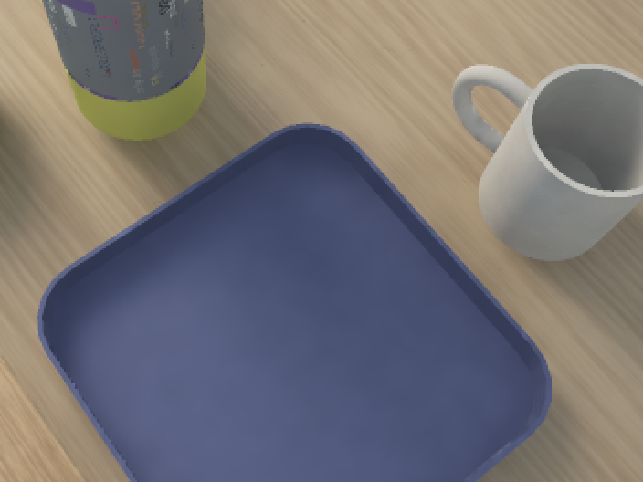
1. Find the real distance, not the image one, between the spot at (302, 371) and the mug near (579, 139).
About 19.2 centimeters, straight-line.
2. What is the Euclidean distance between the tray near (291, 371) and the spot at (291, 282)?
I'd say 4.6 centimeters.
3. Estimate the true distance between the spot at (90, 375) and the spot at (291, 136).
About 16.3 centimeters, straight-line.
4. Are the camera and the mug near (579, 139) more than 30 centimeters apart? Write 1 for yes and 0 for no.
1
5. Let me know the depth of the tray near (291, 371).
Somewhere near 40.4 centimeters.
